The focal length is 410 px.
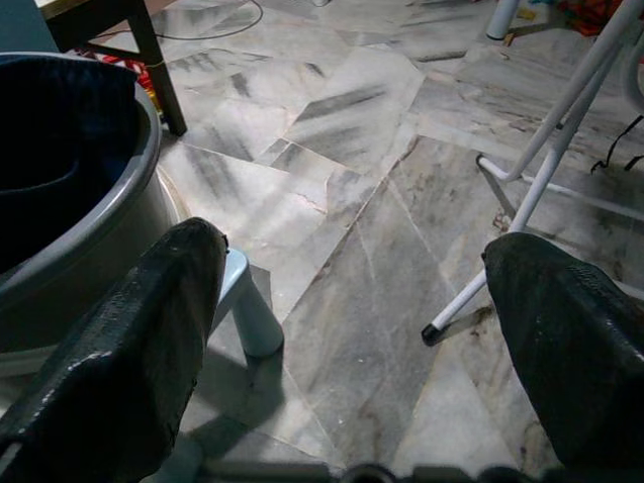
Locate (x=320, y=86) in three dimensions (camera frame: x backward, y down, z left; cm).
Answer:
(-135.7, -51.8, 0.4)

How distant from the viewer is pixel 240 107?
1.285 m

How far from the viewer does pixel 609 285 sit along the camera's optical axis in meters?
0.069

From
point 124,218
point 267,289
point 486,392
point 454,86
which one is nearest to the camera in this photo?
point 124,218

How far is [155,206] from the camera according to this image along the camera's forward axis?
35.2cm

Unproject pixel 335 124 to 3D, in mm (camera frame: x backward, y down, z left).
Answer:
(-1235, -354, -40)

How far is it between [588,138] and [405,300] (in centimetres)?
81.8

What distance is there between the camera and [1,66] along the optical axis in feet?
1.117

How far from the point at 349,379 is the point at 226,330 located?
0.265 meters

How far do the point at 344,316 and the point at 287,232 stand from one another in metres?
0.253

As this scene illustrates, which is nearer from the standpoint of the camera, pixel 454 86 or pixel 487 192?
pixel 487 192

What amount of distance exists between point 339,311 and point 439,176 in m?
0.491

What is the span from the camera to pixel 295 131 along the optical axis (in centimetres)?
121.4

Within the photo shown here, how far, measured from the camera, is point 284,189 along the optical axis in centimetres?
107.2

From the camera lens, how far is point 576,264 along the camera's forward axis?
2.93 inches

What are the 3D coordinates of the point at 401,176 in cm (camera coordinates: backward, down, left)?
(-110.4, -17.6, -21.6)

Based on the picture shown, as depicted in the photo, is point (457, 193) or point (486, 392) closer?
point (486, 392)

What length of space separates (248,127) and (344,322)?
2.247 ft

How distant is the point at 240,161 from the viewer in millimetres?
1135

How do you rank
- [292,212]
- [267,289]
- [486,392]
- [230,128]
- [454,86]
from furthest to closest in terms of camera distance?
[454,86] > [230,128] > [292,212] > [267,289] > [486,392]

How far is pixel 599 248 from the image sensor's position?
95.9cm

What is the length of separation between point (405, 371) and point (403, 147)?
2.137ft

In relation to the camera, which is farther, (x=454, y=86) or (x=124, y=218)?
(x=454, y=86)
